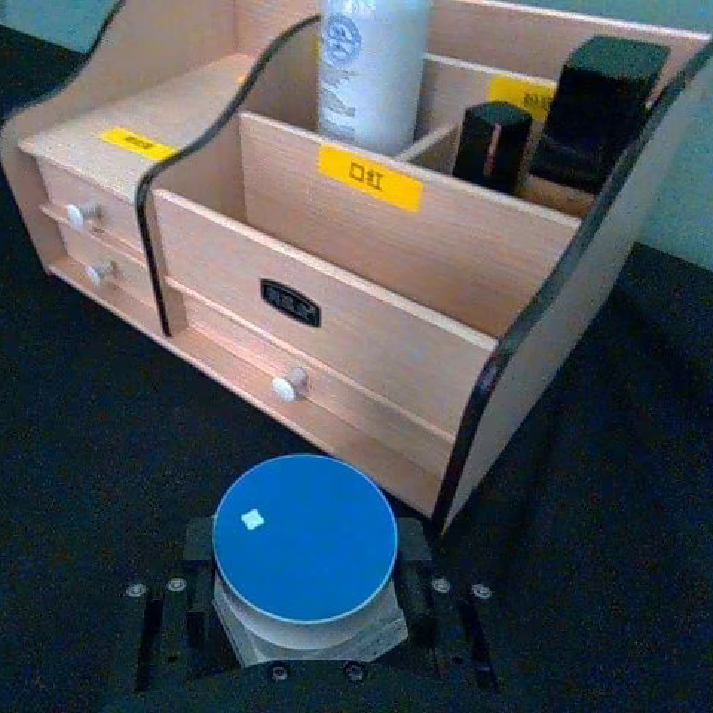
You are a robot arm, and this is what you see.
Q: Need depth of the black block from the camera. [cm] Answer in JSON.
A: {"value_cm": 19.2}
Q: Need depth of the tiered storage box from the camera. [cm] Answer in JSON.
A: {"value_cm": 22.8}
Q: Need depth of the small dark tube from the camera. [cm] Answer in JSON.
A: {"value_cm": 22.1}
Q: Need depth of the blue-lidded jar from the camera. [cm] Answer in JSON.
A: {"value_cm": 14.8}
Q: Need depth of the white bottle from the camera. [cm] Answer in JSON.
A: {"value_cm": 23.3}
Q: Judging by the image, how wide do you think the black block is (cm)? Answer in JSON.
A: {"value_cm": 3.0}
